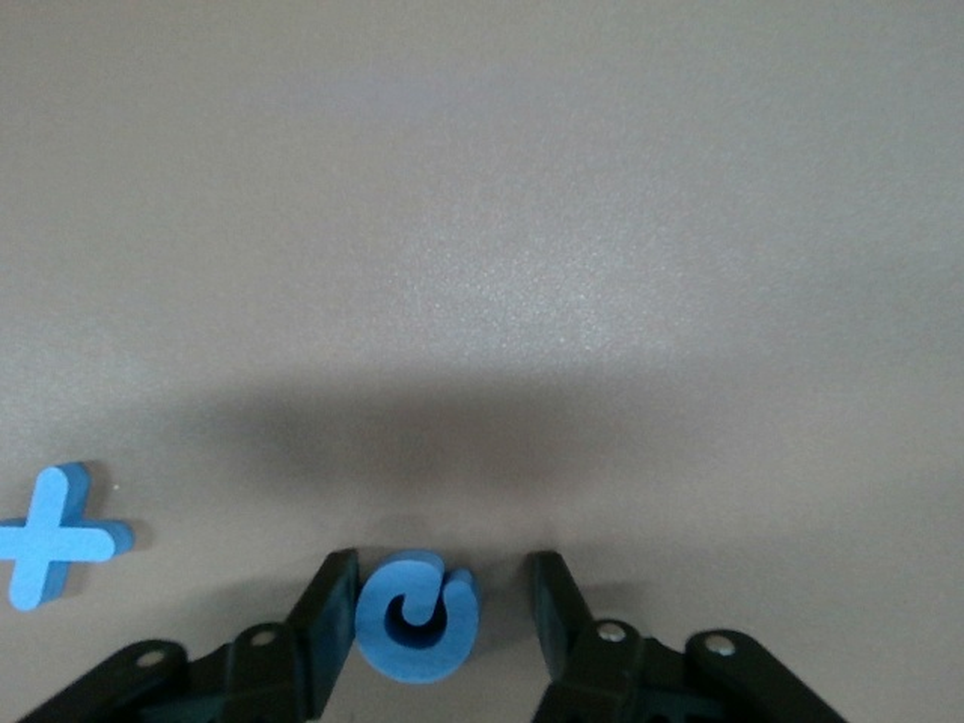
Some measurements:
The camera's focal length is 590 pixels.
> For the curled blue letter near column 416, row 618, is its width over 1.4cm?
yep
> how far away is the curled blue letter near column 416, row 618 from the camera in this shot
5.6in
